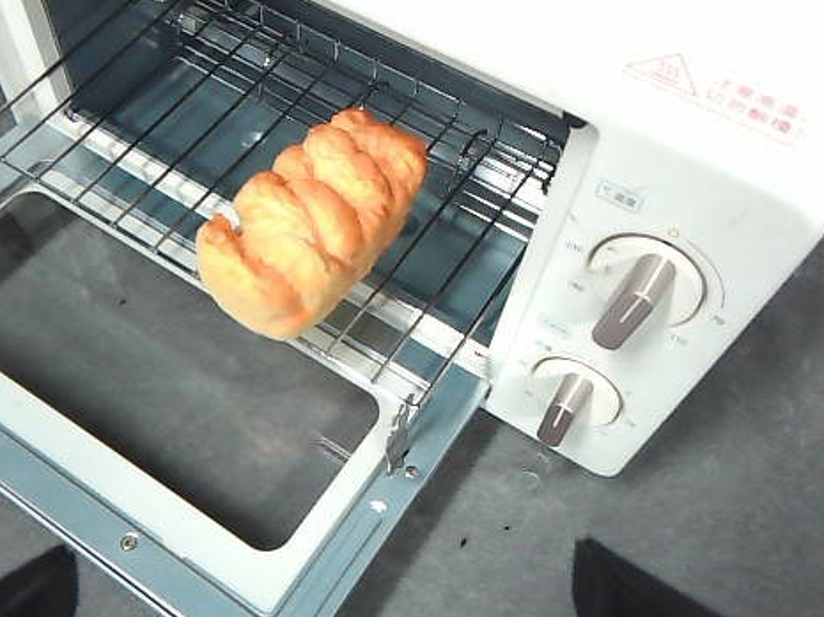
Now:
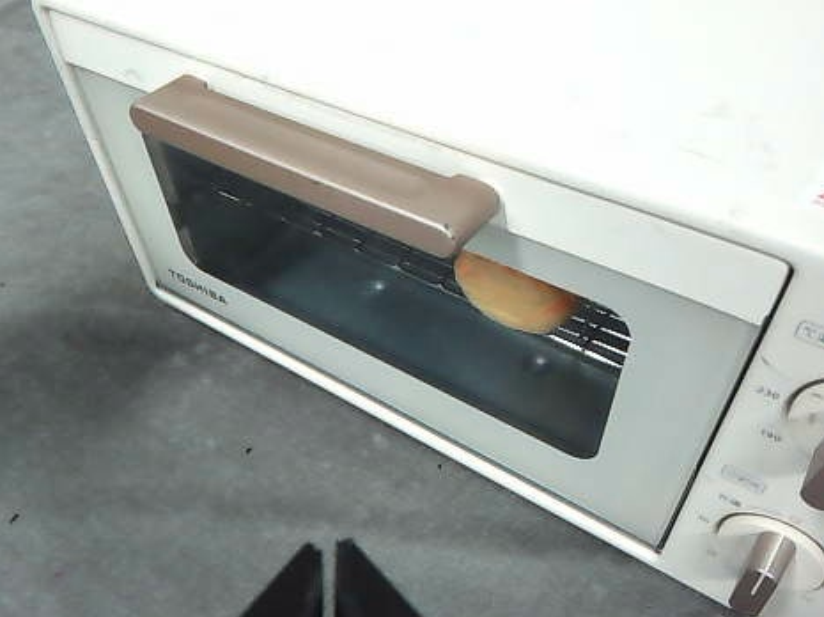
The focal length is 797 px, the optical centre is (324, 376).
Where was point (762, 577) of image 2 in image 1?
[562, 410]
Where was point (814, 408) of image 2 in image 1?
[609, 261]
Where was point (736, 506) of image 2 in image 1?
[548, 350]
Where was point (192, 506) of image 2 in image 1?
[65, 356]
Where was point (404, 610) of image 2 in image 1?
on the gripper
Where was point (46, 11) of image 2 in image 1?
out of view
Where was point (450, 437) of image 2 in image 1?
hidden
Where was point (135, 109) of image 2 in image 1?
out of view
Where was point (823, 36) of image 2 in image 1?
out of view
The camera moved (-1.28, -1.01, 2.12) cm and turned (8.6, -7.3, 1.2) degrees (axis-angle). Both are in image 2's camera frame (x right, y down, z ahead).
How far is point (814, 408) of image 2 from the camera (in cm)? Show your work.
In image 1: (609, 261)
Lens distortion: small
With the camera's turn undone = (609, 261) rotated by (-8.6, 7.3, -1.2) degrees = (724, 371)
Parallax in x = 724 - 814 = -90 px
Pixels from centre = 724 - 324 = 400 px
Depth = (focal length * move right - pixels from centre * move ahead) / parallax = (797 * (-1.28) - 400 * 2.12) / (-90) = (-1020.16 - 848) / (-90) = -1868.16 / (-90) = 20.8 cm
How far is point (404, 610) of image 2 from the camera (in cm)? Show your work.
In image 1: it moves with the camera, so can't triangulate
Depth: about 9.8 cm
